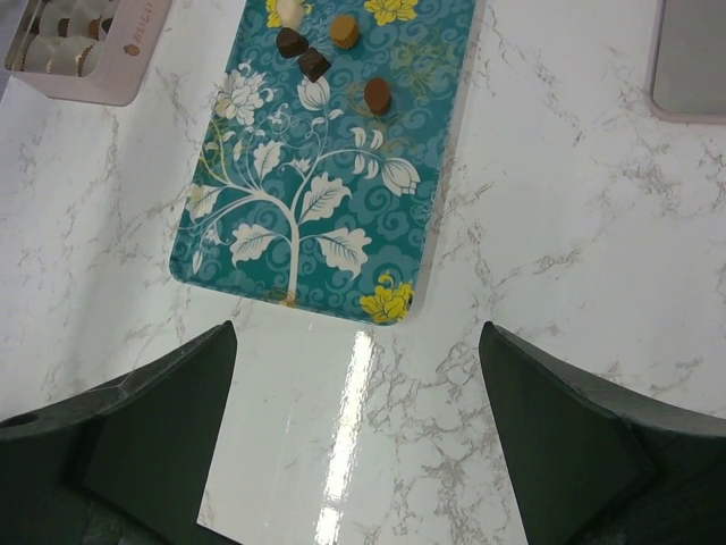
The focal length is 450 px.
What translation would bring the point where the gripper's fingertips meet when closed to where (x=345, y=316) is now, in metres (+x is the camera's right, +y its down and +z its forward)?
(-0.012, 0.017, 0.242)

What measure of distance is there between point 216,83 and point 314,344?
1.098ft

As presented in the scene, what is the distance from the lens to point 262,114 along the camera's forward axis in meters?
0.481

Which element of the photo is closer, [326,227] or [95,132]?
[326,227]

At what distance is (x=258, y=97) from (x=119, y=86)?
19.4 centimetres

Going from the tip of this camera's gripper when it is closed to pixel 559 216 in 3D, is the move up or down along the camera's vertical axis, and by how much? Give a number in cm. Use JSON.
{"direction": "up", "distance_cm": 6.8}

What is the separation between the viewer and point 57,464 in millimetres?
63

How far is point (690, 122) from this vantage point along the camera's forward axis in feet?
1.131

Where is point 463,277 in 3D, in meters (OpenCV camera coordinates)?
(0.087, 0.004, 0.378)

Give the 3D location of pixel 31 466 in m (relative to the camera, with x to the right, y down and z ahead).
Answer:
(-0.044, 0.026, 0.058)

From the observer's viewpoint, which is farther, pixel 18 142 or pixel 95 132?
pixel 18 142

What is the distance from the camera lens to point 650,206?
0.341 m

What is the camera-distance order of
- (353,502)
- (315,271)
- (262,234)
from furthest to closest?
(262,234)
(315,271)
(353,502)

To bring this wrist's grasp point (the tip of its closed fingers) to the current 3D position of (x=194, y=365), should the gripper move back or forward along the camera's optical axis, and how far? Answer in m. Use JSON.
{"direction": "back", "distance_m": 0.034}

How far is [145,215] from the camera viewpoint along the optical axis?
1.683ft

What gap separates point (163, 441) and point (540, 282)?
32.2 centimetres

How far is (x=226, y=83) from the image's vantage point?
1.646ft

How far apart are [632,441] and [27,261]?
686 millimetres

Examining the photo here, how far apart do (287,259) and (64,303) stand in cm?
30.5

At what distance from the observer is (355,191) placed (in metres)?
0.423

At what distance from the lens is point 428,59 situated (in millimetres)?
428

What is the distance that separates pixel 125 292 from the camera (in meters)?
0.499

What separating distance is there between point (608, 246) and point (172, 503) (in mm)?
349

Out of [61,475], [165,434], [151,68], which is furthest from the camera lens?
[151,68]

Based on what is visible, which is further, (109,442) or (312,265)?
(312,265)

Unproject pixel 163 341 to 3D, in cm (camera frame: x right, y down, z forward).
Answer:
(-20.9, 7.2, 46.8)

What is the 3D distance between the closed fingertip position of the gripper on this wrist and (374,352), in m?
0.246
